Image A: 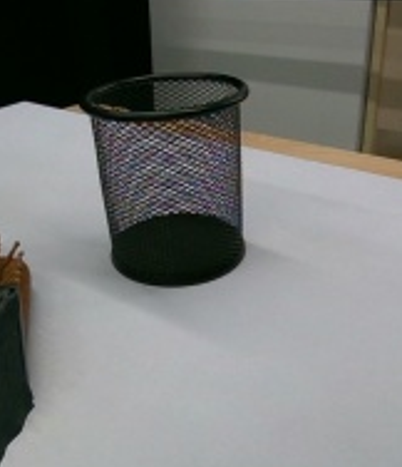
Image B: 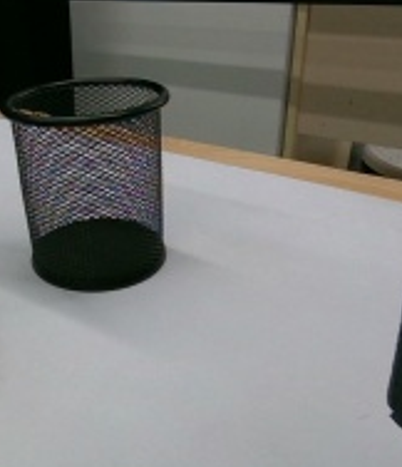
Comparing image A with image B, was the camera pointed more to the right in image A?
no
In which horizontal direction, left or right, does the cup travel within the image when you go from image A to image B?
left
